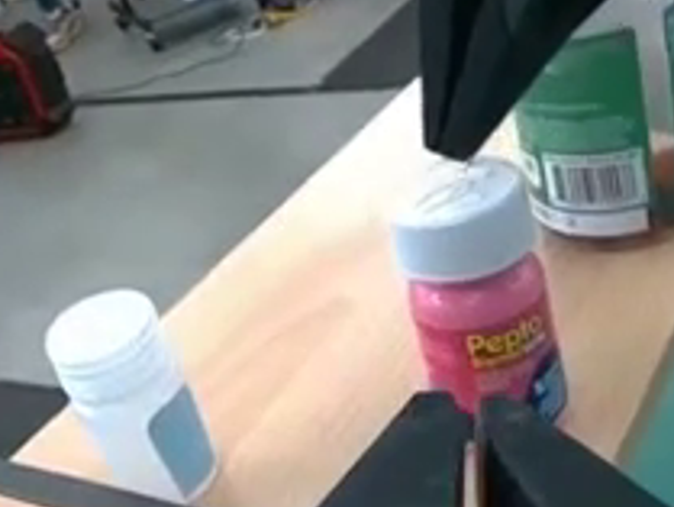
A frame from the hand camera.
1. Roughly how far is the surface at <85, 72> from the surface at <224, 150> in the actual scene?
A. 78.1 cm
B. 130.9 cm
B
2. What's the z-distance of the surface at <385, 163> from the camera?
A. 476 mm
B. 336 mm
A
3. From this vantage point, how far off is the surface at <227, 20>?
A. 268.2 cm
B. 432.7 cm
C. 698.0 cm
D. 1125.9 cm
B
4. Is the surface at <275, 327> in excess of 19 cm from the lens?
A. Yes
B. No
A
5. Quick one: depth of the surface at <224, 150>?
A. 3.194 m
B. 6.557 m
A
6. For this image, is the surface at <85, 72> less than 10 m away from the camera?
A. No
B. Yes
B
